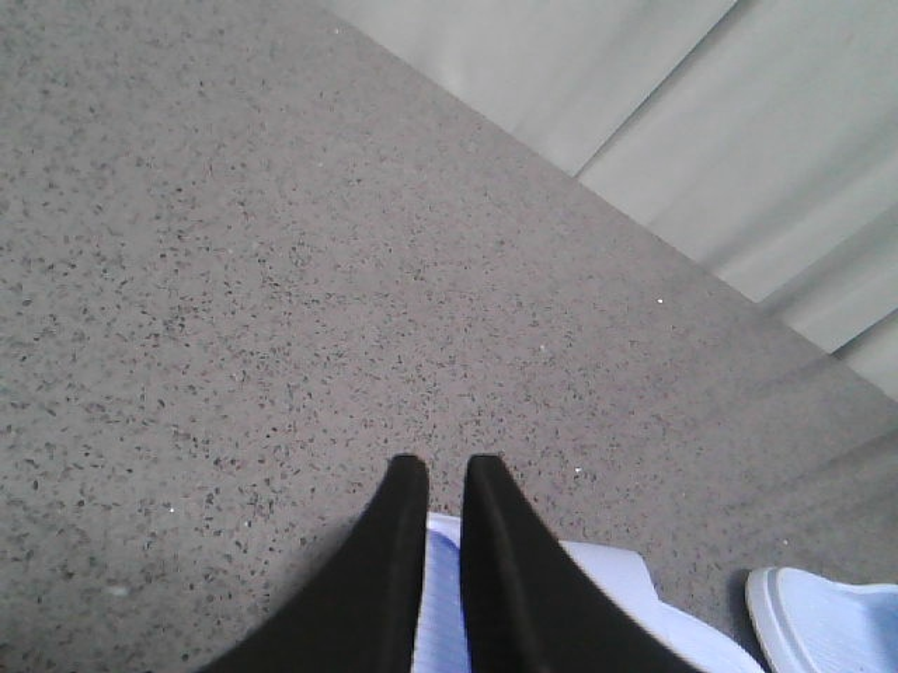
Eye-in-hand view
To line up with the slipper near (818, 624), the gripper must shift right.
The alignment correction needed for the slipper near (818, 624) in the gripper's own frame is 20.5cm right and 22.4cm down.
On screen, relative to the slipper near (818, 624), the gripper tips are higher.
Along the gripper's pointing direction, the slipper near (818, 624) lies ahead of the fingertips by 19.7cm.
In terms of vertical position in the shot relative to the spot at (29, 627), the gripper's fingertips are further up.
